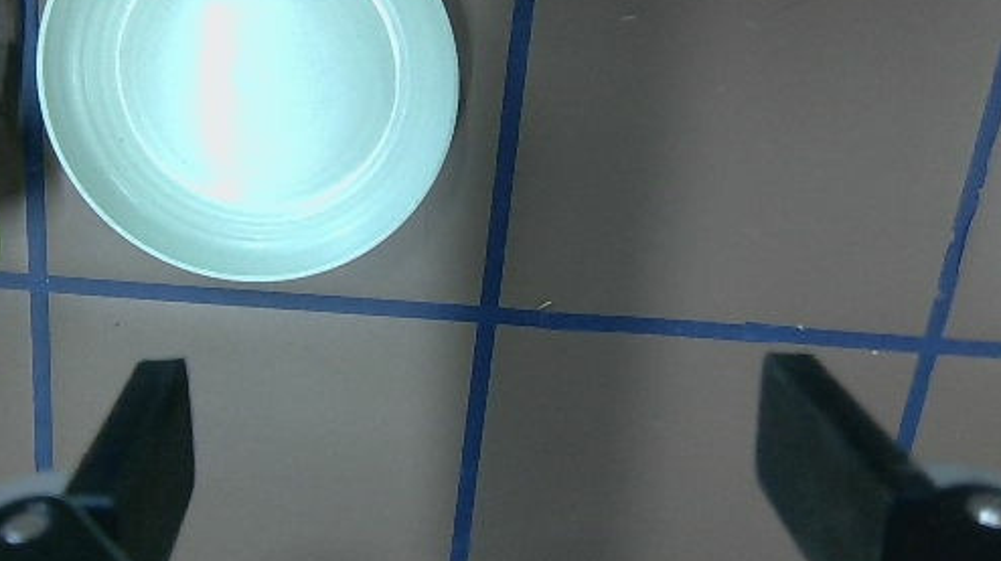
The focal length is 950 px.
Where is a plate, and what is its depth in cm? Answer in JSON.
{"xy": [248, 47], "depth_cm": 45.6}
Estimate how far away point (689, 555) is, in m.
0.55
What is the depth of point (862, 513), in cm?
11.1
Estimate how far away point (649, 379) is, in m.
0.51
